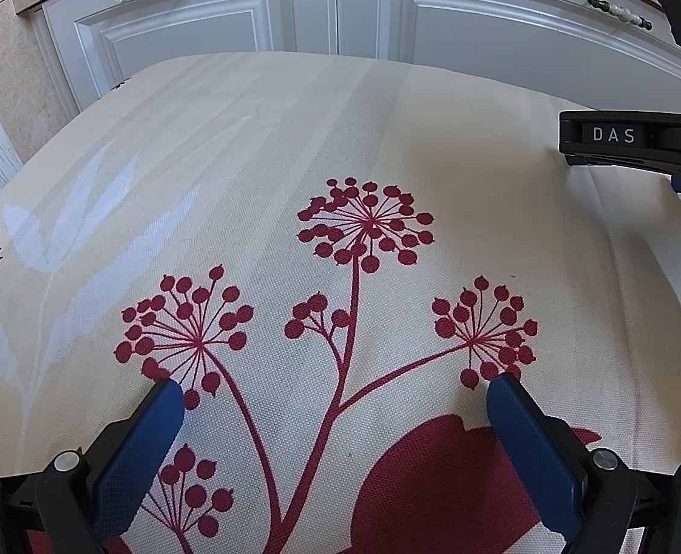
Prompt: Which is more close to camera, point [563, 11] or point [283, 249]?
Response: point [283, 249]

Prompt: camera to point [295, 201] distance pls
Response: roughly 16.3 cm

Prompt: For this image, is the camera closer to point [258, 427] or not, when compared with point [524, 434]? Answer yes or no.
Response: no

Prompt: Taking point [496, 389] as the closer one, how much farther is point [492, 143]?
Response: roughly 9.0 cm

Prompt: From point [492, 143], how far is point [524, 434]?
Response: roughly 16.7 cm

